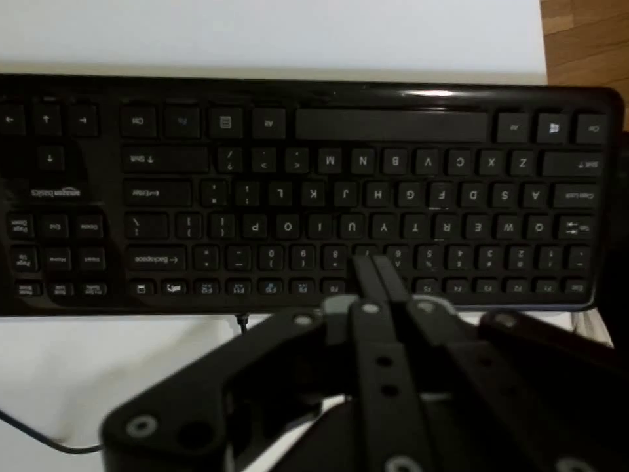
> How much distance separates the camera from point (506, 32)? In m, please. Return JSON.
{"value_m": 0.288}
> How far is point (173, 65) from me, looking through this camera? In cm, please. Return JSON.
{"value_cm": 26.8}
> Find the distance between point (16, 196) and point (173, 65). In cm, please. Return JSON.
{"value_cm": 11.5}
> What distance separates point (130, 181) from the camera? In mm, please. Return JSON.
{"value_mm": 262}
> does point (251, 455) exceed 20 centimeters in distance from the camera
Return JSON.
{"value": false}
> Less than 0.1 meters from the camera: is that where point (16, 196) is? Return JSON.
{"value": false}
